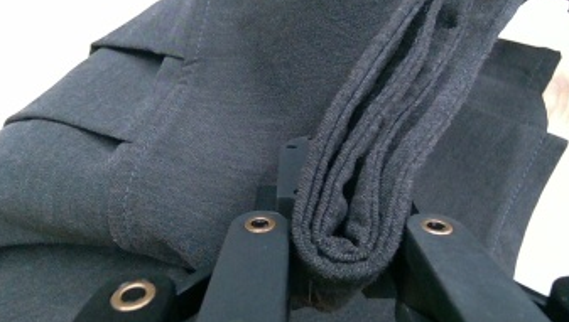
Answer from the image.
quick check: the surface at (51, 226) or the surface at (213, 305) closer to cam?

The surface at (213, 305).

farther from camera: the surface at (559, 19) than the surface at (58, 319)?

Yes.

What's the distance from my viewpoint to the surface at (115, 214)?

103 millimetres.

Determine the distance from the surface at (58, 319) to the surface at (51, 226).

27 millimetres.

